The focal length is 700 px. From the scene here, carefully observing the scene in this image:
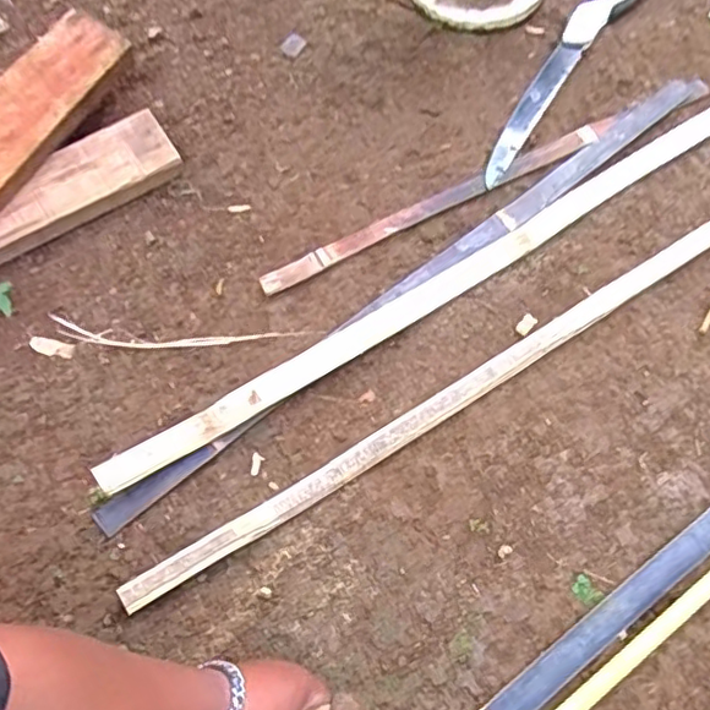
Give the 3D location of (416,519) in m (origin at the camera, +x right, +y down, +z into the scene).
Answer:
(0.062, 0.166, 0.680)

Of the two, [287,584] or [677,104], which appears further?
[677,104]

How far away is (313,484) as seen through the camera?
69.2cm

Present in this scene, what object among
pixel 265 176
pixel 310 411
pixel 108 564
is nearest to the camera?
pixel 108 564

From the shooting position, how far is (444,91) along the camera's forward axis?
39.83 inches

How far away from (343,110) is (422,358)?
39.5 centimetres

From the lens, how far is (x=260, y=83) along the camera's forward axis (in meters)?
1.02

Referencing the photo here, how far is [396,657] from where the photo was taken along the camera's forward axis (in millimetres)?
609

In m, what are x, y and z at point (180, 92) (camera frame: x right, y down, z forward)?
(-0.232, -0.339, 0.992)

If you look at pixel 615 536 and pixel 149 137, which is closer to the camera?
pixel 615 536

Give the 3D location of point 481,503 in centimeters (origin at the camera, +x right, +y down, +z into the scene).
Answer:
(12.7, 15.1, 68.7)

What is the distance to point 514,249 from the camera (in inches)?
33.36

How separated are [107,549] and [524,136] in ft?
2.35

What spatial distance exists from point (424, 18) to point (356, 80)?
15.3 centimetres

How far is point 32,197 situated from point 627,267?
2.314ft

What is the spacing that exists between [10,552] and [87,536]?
0.260ft

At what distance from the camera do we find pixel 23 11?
102.6 centimetres

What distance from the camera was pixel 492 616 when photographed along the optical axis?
2.052ft

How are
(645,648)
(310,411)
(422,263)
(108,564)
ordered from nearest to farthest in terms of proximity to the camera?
1. (645,648)
2. (108,564)
3. (310,411)
4. (422,263)

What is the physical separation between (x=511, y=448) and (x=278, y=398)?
0.817 feet

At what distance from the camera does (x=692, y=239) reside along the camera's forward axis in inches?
33.82

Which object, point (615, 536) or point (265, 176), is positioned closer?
point (615, 536)

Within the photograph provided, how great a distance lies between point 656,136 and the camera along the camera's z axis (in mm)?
944
